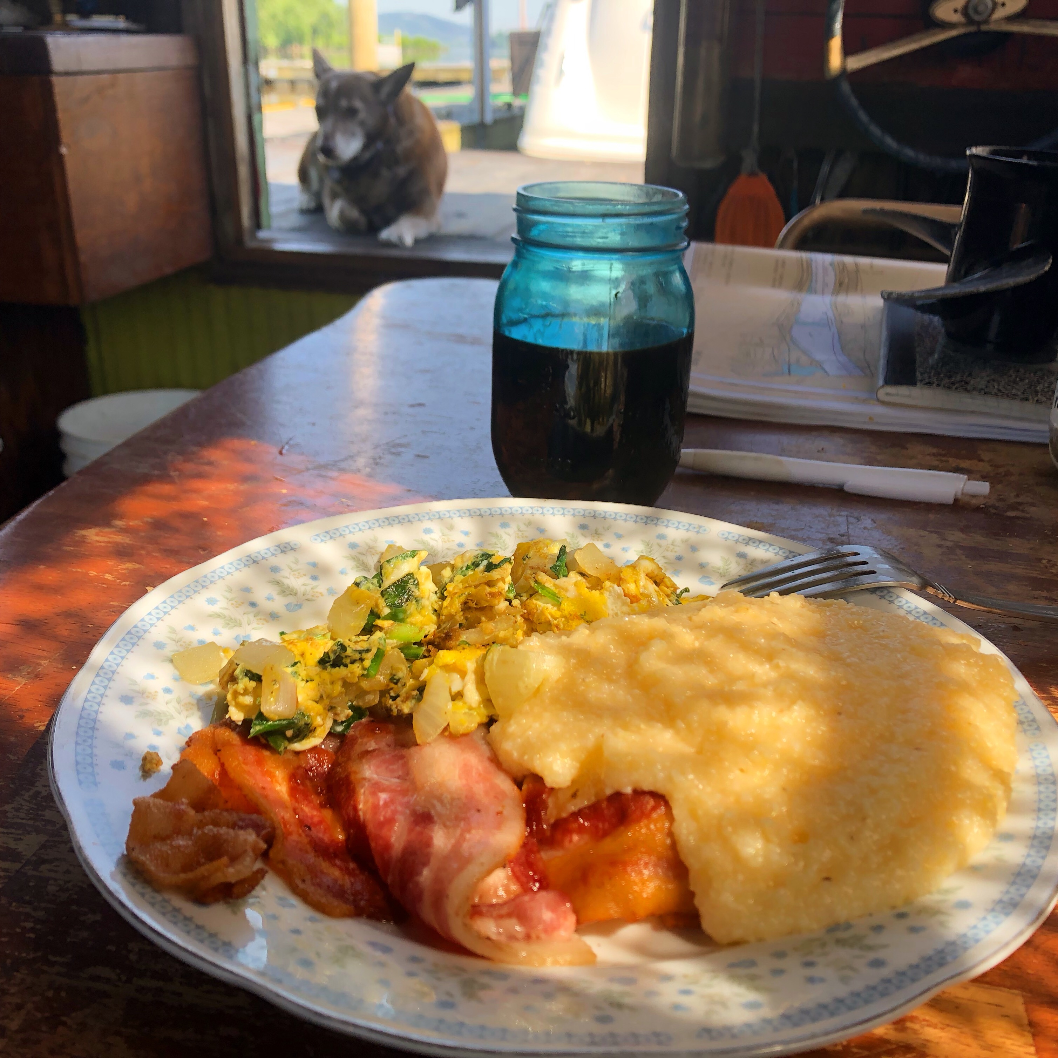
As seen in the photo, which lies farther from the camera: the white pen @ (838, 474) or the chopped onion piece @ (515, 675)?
white pen
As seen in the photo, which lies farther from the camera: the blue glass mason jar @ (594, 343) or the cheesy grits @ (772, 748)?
blue glass mason jar
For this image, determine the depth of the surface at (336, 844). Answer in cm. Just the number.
45.5
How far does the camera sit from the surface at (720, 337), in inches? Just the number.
33.4
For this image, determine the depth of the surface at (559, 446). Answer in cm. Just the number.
60.9
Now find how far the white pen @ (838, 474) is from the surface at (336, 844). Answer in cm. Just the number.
33.2
